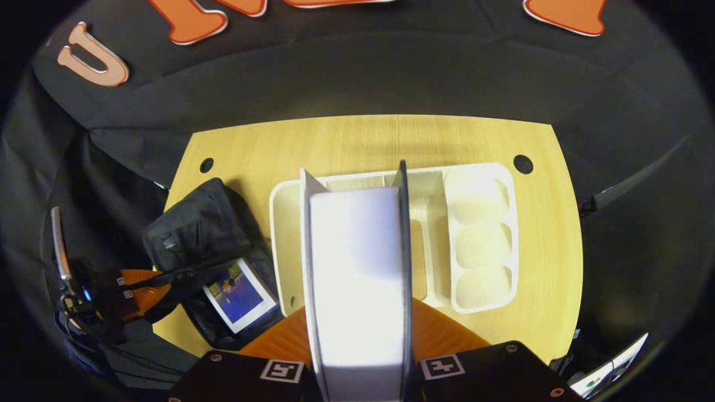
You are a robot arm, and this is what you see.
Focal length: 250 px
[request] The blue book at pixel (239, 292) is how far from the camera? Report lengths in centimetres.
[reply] 43.0 centimeters.
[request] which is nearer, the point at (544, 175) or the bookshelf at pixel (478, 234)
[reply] The bookshelf at pixel (478, 234).
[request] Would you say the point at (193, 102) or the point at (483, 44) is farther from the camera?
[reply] The point at (193, 102).
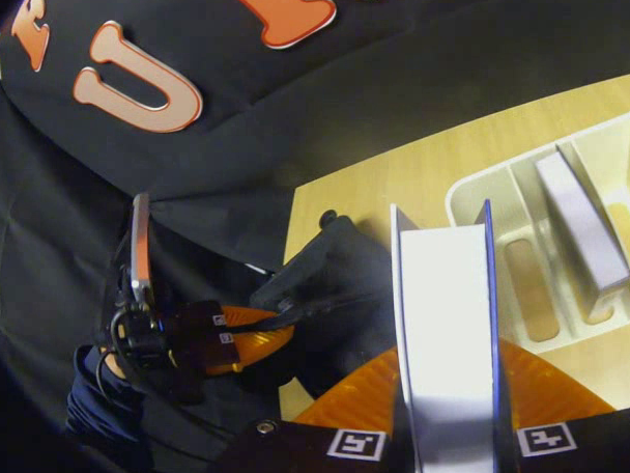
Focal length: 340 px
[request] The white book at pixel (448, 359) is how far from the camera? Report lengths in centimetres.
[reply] 10.8 centimeters.
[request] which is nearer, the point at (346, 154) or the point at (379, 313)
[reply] The point at (379, 313).
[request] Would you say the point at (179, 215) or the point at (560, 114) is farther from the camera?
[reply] The point at (179, 215).
